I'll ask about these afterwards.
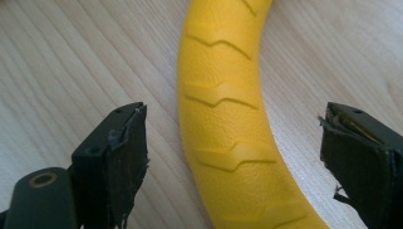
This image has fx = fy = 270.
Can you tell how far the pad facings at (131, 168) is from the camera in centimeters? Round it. about 8 cm
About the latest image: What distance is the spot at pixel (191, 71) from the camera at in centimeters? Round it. about 12 cm
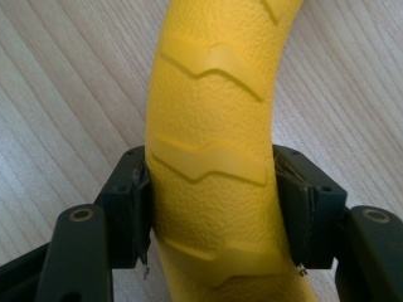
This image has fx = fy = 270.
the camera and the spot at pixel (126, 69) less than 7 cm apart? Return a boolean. false
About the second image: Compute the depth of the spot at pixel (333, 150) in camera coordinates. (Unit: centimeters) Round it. about 11 cm
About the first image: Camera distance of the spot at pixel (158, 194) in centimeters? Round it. about 14 cm
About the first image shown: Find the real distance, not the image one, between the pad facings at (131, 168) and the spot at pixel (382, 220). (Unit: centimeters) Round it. about 7 cm
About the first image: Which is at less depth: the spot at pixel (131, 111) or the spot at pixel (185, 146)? the spot at pixel (131, 111)
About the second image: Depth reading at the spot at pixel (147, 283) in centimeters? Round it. about 11 cm
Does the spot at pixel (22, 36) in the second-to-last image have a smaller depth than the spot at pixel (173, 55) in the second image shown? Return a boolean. false
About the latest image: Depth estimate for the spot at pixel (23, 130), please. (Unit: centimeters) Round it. about 11 cm
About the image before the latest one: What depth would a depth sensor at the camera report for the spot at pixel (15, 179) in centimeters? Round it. about 14 cm
